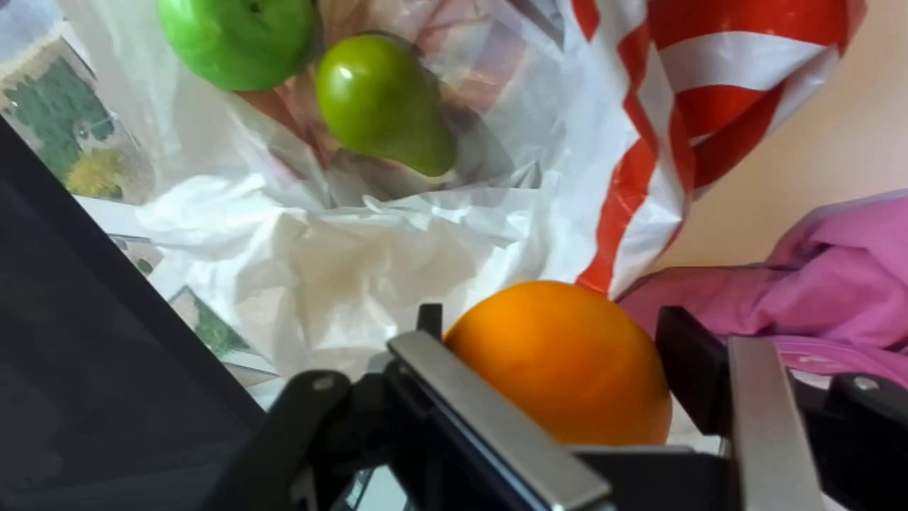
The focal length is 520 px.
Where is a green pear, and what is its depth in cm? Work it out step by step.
Location: (383, 102)
Edge pixels: (359, 35), (397, 162)
Size in the image = √((397 − 359)² + (162 − 35)²) = 133 px
Real size ≈ 7.3 cm
Depth = focal length × real size / size in the image = 520 × 7.3 / 133 = 28.5 cm
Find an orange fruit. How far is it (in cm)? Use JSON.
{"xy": [560, 370], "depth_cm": 13.6}
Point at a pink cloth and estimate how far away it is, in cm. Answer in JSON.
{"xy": [845, 277], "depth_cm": 28.3}
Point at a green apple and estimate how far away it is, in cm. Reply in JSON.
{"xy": [238, 39], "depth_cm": 26.2}
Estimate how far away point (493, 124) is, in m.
0.33
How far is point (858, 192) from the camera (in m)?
0.29
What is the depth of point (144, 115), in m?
0.29
